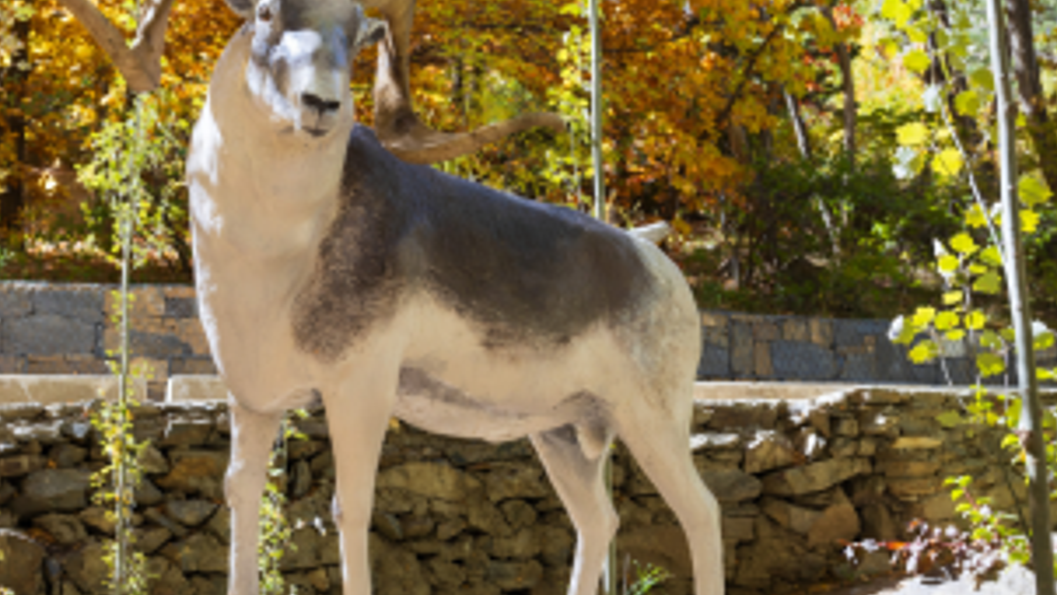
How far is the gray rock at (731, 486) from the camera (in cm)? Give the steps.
Edges: (706, 484), (761, 483)
Actual size ≈ 33.8 cm
Apparent size = √((761 - 706)² + (484 - 483)²) = 55 px
Focal length ≈ 1080 px
Depth = focal length × actual size / apparent size = 1080 × 33.8 / 55 = 663.7 cm
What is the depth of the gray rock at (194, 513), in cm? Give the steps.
Edges: (164, 508), (217, 507)
Actual size ≈ 26.4 cm
Apparent size = √((217 - 164)² + (508 - 507)²) = 53 px
Depth = focal length × actual size / apparent size = 1080 × 26.4 / 53 = 538.0 cm
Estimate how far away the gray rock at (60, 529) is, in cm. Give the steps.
Edges: (32, 525), (85, 529)
Actual size ≈ 25.4 cm
Apparent size = √((85 - 32)² + (529 - 525)²) = 53 px
Depth = focal length × actual size / apparent size = 1080 × 25.4 / 53 = 517.6 cm
